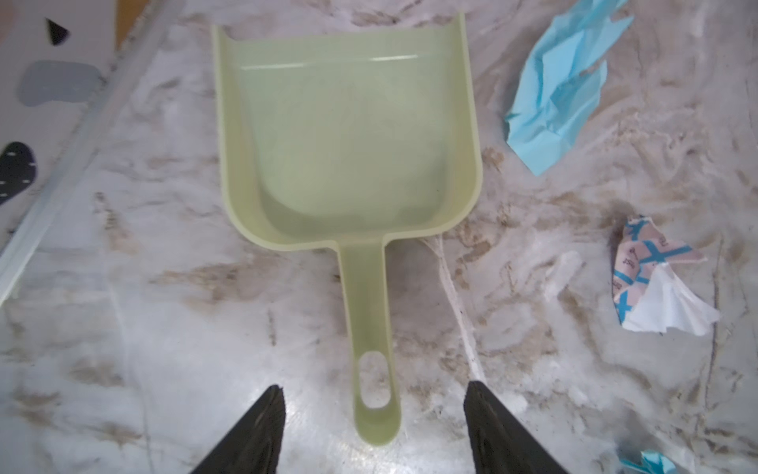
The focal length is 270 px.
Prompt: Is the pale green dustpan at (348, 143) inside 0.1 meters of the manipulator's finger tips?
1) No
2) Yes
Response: 1)

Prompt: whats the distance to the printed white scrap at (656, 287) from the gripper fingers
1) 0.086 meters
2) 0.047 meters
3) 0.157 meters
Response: 3)

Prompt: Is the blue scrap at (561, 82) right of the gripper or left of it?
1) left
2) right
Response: 2)

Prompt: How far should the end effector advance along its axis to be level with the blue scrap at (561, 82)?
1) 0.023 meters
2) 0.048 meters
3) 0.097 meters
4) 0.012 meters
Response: 3)

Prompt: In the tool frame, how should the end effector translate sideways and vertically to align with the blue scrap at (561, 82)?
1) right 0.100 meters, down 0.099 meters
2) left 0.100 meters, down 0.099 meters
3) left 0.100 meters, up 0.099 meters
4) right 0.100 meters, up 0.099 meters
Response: 4)

